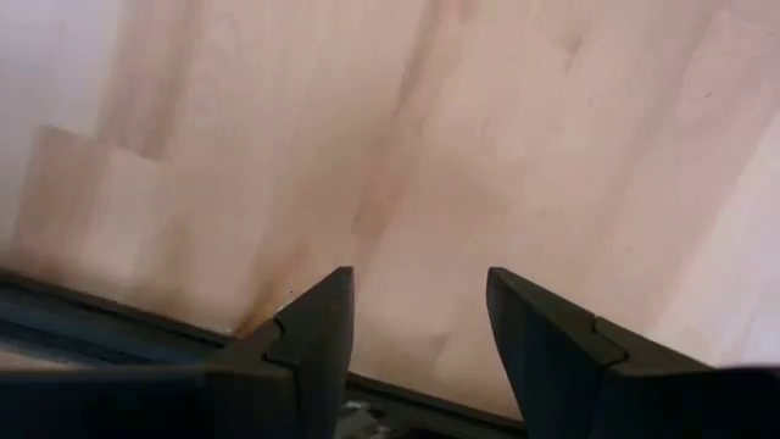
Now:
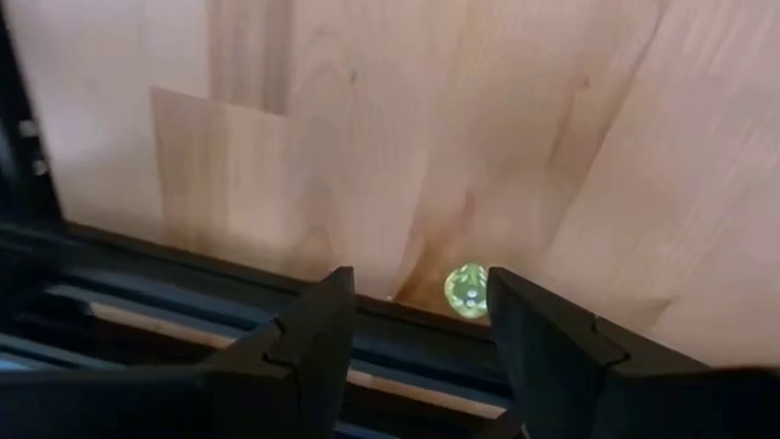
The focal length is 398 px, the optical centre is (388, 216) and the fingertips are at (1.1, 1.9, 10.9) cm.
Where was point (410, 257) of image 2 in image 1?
[248, 295]
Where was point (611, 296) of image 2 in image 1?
[406, 332]
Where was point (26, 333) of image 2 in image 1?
out of view
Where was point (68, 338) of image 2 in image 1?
out of view
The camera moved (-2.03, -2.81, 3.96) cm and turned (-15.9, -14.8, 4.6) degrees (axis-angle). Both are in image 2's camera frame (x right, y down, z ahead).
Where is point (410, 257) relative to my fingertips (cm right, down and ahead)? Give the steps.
In image 1: (248, 295)
Lens distortion: small
With the camera's turn undone = (248, 295) rotated by (15.9, 14.8, -4.6) degrees = (360, 188)
Shift in y = 188 − 257 = -69 px
Pixels from centre = 188 − 216 = -28 px
Depth = (focal length × move down − pixels from centre × move ahead) / shift = (398 × (-2.81) − (-28) × 3.96) / (-69) = (-1118.38 − (-110.88)) / (-69) = -1007.5 / (-69) = 14.6 cm
Right of the camera = (x − centre x) × depth / focal length = (410 − 388) × 14.6 / 398 = 0.8 cm
Down from the camera = (y − centre y) × depth / focal length = (257 − 216) × 14.6 / 398 = 1.5 cm
Offset = (right, down, depth) − fingertips = (0.8, 1.5, 14.6) − (1.1, 1.9, 10.9) = (-0.3, -0.4, 3.7) cm
Between the fingers? no
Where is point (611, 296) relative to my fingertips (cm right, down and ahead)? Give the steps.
In image 1: (406, 332)
Lens distortion: small
With the camera's turn undone = (406, 332) rotated by (15.9, 14.8, -4.6) degrees = (515, 215)
Shift in x = 515 − 611 = -96 px
Pixels from centre = 515 − 388 = 127 px
Depth = (focal length × move right − pixels from centre × move ahead) / shift = (398 × (-2.03) − 127 × 3.96) / (-96) = (-807.94 − 502.92) / (-96) = -1310.86 / (-96) = 13.7 cm
Right of the camera = (x − centre x) × depth / focal length = (611 − 388) × 13.7 / 398 = 7.7 cm
Down from the camera = (y − centre y) × depth / focal length = (296 − 216) × 13.7 / 398 = 2.8 cm
Offset = (right, down, depth) − fingertips = (7.7, 2.8, 13.7) − (1.1, 1.9, 10.9) = (6.6, 0.9, 2.8) cm
Between the fingers? no
